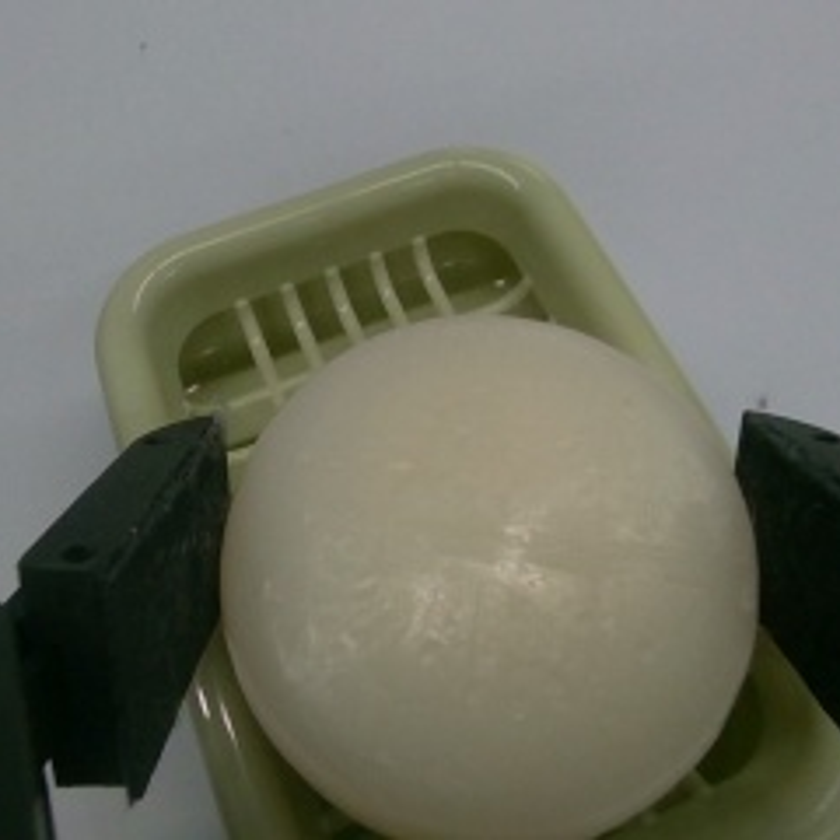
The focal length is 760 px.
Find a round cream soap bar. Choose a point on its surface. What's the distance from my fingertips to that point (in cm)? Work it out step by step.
Where the fingertips would meet: at (471, 463), depth ≈ 11.2 cm
Round cream soap bar: at (491, 568), depth ≈ 7.4 cm
Forward = object depth − fingertip depth = 7.4 − 11.2 = -3.8 cm
Right of the fingertips ≈ -0.2 cm
Down from the fingertips ≈ 0.8 cm
Total distance = √(forward² + right² + down²) = √((-3.8)² + (-0.2)² + 0.8²) = 3.9 cm
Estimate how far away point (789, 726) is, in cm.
9.5
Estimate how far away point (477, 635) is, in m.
0.072
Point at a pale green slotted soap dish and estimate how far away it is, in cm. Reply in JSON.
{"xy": [442, 236], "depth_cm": 14.2}
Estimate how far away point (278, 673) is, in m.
0.074
